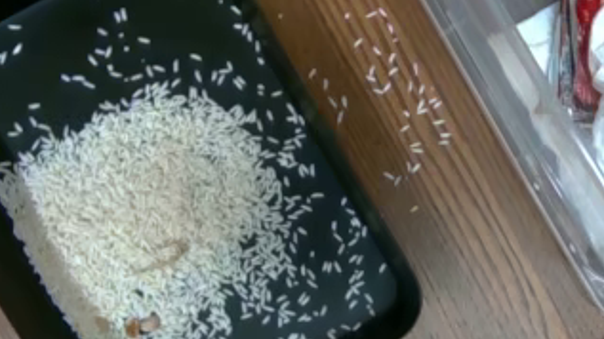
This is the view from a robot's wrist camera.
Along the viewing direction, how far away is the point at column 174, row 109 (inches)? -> 14.5 in
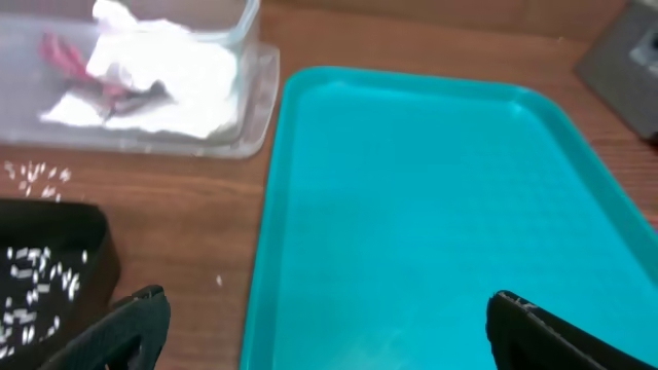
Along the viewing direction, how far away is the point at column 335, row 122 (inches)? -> 13.0 in
